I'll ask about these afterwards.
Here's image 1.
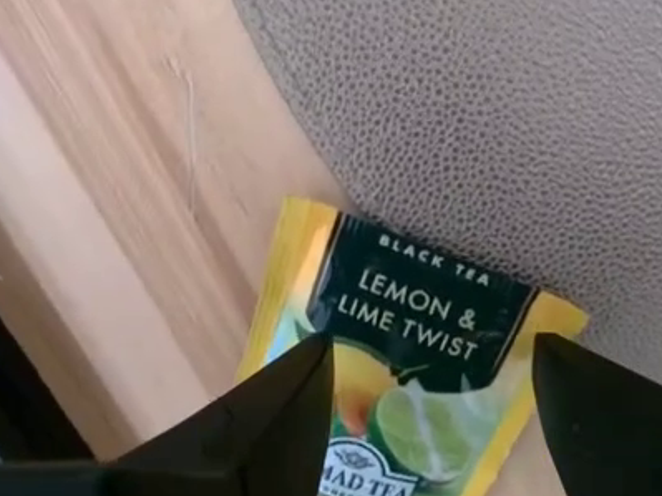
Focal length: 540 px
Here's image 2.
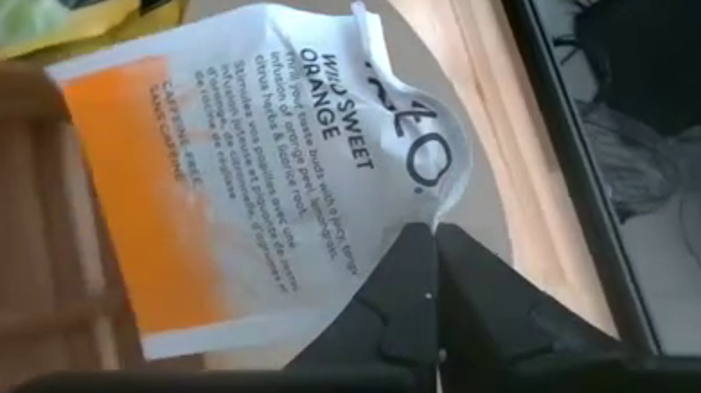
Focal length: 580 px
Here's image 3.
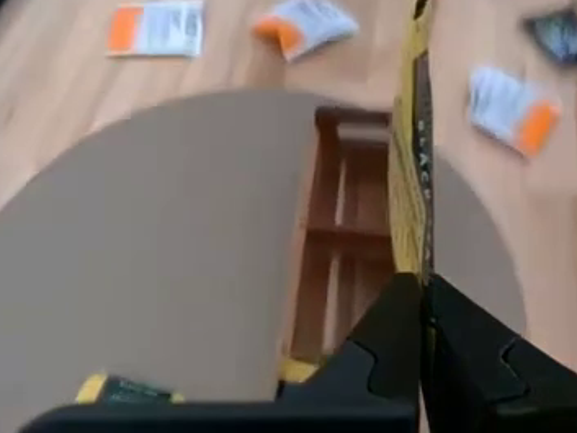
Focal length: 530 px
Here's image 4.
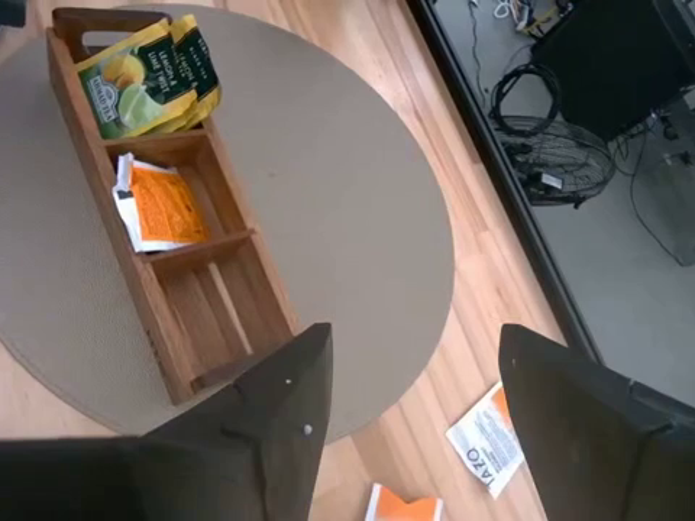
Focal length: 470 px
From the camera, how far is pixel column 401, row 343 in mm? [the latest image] approximately 392 millimeters
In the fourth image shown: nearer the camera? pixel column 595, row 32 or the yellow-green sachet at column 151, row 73 the yellow-green sachet at column 151, row 73
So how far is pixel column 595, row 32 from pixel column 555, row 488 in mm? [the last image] approximately 2500 millimeters
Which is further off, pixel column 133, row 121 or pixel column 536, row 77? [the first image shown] pixel column 133, row 121
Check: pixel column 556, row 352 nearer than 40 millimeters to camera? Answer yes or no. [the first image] no
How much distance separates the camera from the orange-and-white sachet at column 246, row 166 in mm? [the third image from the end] approximately 108 millimeters
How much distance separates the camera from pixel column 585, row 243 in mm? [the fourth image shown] approximately 2015 millimeters
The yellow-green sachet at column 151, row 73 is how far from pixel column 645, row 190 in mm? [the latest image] approximately 2748 millimeters
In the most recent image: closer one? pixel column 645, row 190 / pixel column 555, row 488 pixel column 555, row 488
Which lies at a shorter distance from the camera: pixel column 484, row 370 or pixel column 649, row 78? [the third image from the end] pixel column 484, row 370
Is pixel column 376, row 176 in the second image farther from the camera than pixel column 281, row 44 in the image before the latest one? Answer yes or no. no
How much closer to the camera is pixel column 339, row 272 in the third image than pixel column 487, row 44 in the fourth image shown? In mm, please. 1868 millimeters
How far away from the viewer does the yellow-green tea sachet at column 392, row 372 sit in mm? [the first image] approximately 109 millimeters
